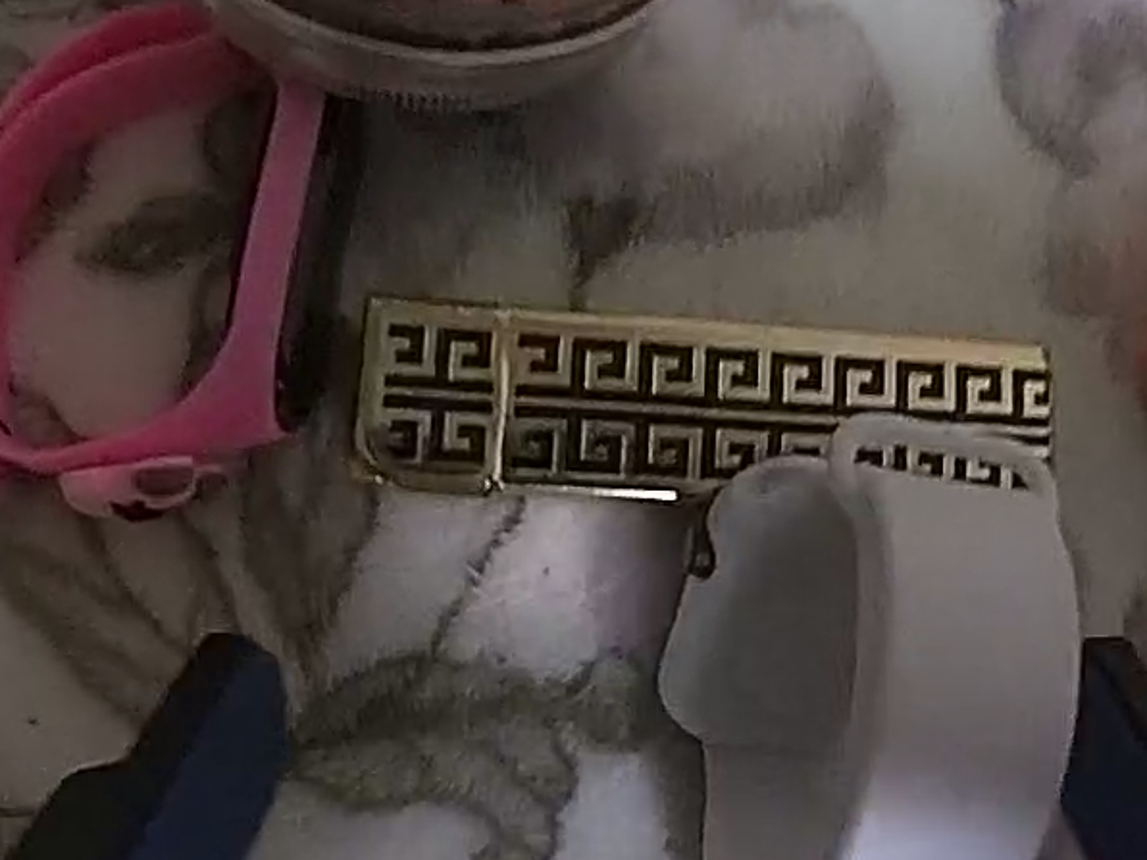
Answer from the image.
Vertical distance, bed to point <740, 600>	17 millimeters
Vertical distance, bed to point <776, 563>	22 millimeters
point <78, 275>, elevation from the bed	0 millimeters
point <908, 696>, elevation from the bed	48 millimeters
